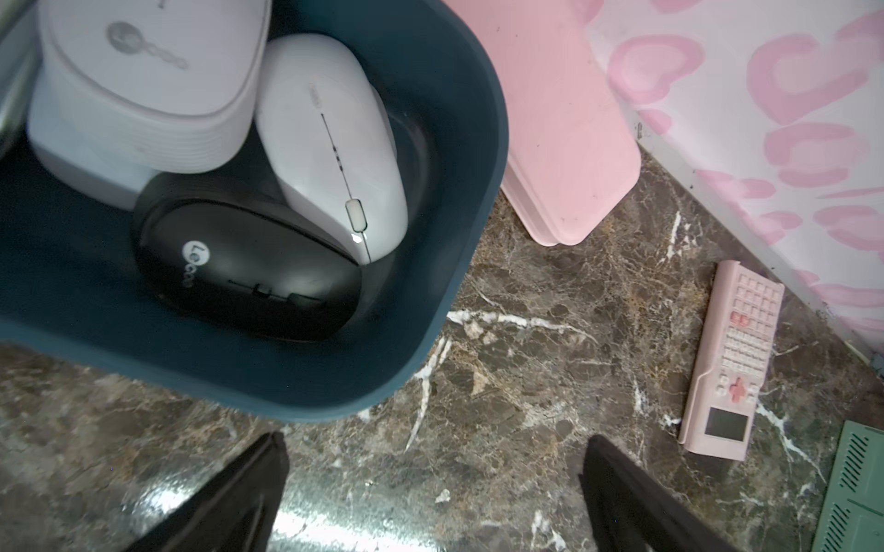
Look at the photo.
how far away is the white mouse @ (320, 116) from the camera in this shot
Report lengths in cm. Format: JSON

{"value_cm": 14.7}

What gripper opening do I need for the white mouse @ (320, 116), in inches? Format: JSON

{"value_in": 2.4}

